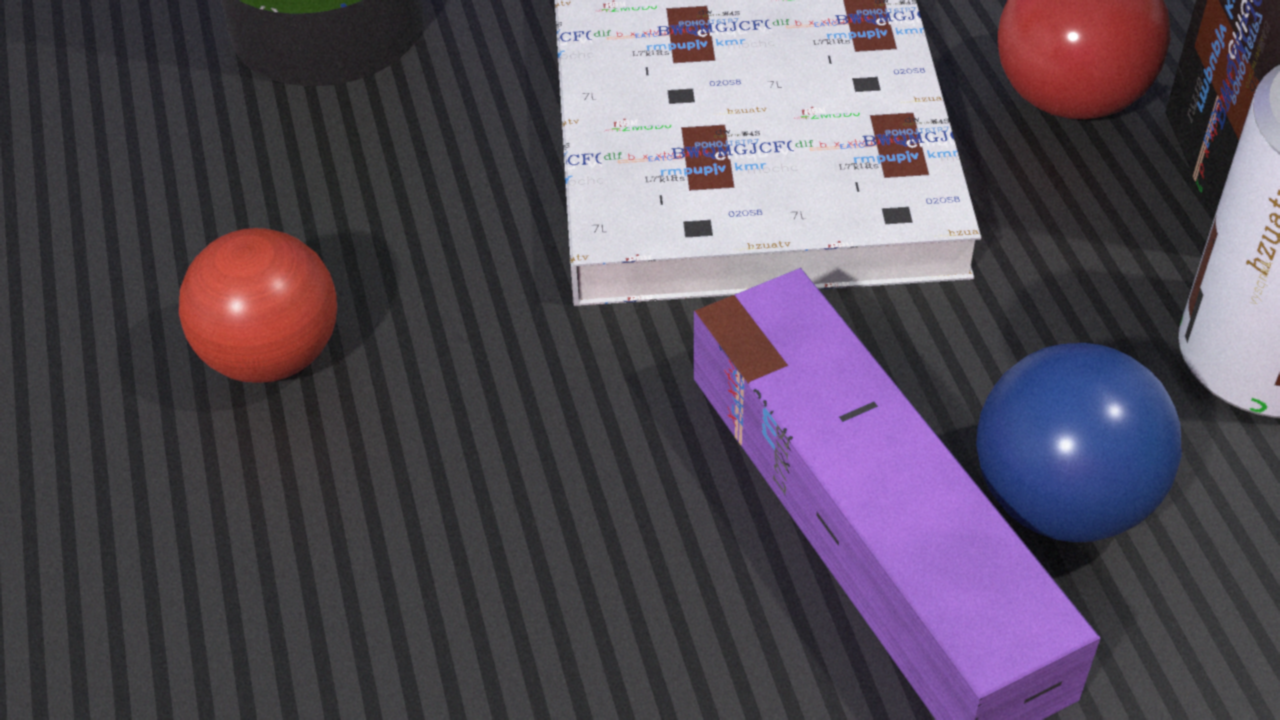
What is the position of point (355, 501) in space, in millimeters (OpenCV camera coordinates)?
(-101, 50, 615)

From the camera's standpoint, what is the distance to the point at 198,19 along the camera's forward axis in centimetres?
79.3

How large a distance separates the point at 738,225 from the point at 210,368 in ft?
0.683

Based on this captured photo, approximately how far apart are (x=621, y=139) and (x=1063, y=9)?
18.4 cm

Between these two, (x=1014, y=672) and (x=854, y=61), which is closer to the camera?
(x=1014, y=672)

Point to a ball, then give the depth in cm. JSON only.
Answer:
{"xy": [257, 305], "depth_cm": 61.1}

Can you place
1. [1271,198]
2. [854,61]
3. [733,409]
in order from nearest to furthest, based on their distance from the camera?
[1271,198] → [733,409] → [854,61]

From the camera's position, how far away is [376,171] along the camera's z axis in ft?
2.379

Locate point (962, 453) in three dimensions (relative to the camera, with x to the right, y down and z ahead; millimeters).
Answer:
(116, 34, 623)

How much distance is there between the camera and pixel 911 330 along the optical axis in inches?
26.03

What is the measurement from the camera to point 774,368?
23.56 inches

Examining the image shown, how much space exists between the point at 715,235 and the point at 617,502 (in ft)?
0.383

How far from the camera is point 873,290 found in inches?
26.57

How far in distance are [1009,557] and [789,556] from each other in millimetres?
82

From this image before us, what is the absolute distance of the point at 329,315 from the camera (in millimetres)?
632

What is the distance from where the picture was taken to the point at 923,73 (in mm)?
722

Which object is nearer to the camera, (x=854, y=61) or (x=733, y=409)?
(x=733, y=409)

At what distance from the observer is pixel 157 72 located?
77.0cm
